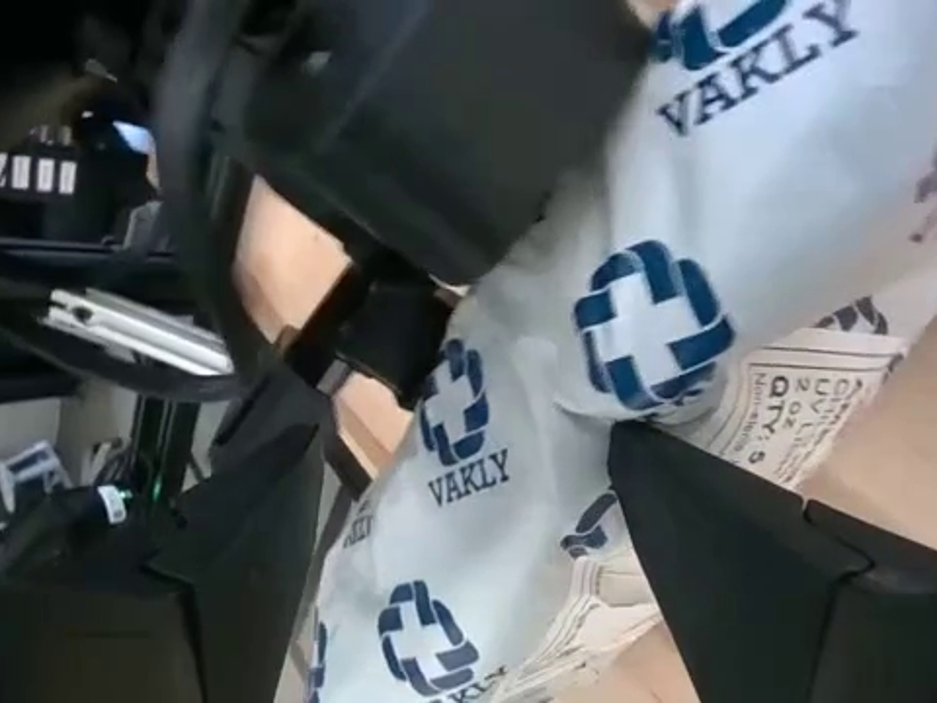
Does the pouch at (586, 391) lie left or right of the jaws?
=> right
